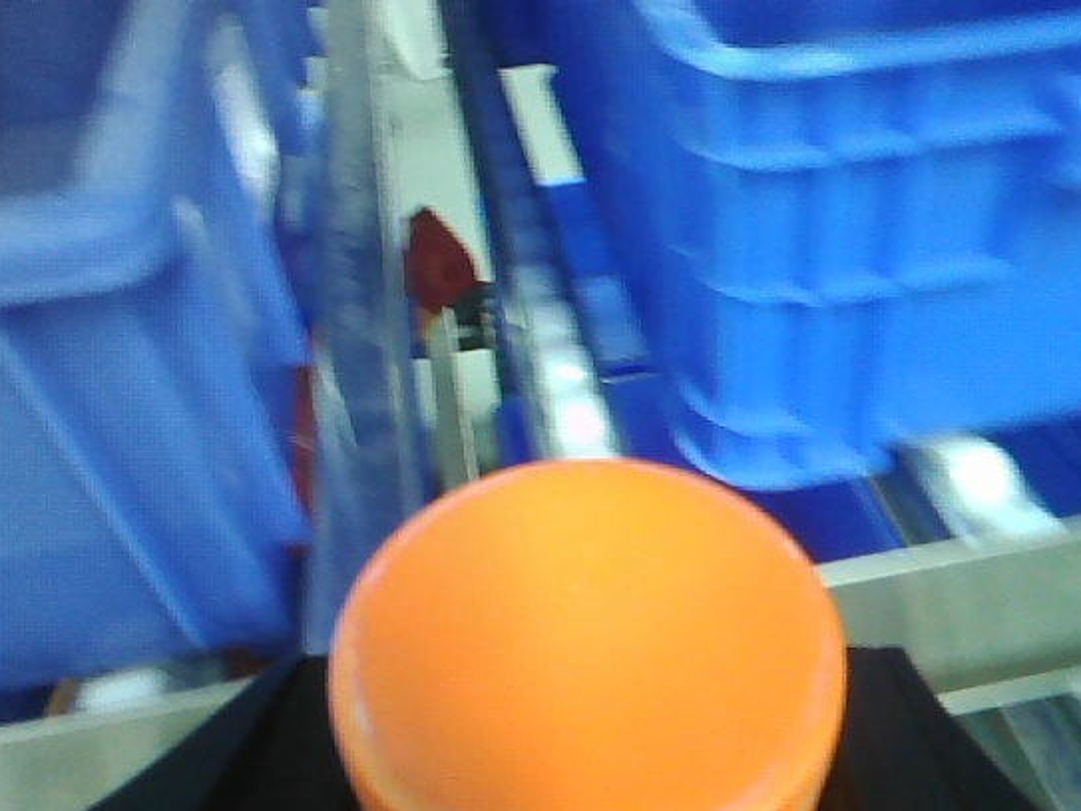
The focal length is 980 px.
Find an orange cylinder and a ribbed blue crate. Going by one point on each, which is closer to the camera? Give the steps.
Orange cylinder: pixel (588, 666), depth ~ 8.7 cm
Ribbed blue crate: pixel (132, 333), depth ~ 24.8 cm
Comparison: 8.7 < 24.8
Answer: orange cylinder
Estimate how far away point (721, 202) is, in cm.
30.1
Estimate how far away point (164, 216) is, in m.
0.245
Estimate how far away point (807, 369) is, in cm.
34.4
